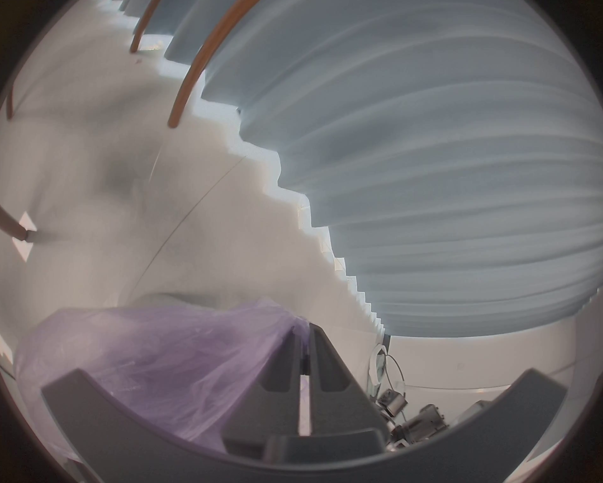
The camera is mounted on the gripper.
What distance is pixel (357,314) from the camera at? 102.7 cm
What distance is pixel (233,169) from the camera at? 44.2 cm
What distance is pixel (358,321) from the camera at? 104.0 cm
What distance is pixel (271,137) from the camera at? 44.6 cm
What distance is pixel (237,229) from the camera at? 44.3 cm
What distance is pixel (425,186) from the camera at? 39.9 cm
